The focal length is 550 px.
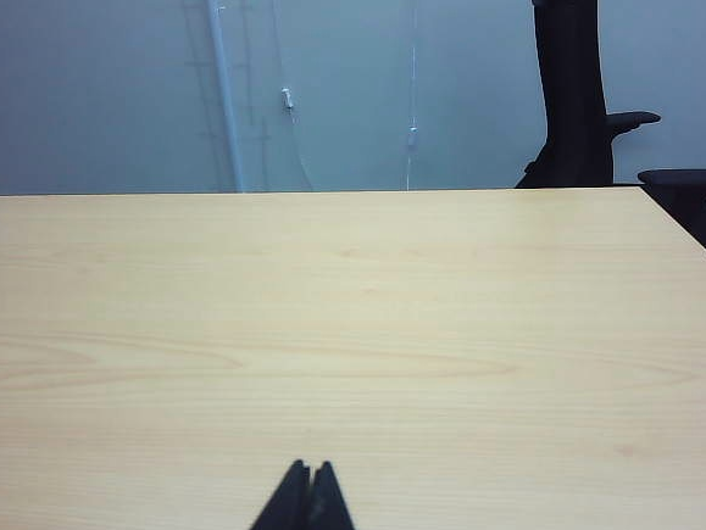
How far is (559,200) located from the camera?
26.98 inches

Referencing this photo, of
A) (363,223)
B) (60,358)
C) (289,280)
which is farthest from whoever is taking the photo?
(363,223)

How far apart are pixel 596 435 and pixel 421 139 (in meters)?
1.716

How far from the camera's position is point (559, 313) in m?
0.448

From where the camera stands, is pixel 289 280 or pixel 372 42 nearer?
pixel 289 280

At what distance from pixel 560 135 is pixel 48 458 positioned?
4.162ft

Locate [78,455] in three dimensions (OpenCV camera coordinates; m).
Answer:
(-0.162, 0.113, 0.333)

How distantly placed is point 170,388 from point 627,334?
33.6cm

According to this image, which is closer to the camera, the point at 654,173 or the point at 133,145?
the point at 654,173

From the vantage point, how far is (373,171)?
2.022 meters

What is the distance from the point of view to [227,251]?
23.21 inches

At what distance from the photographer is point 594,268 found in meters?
0.514

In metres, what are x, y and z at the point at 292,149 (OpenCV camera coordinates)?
(-0.222, -0.422, 2.028)

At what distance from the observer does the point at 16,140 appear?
6.990 feet

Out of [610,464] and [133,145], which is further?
[133,145]

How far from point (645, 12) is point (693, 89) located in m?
0.296

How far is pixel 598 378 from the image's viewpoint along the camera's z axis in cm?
37.1

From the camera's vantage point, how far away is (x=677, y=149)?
6.064 feet

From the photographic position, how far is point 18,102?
2.064m

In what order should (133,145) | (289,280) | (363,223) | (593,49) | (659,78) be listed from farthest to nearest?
(133,145) > (659,78) > (593,49) > (363,223) > (289,280)

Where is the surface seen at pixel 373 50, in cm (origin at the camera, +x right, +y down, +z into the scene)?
(6.9, -70.9, 184.1)

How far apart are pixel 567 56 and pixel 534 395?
3.557 feet

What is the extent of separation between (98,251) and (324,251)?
0.799 ft
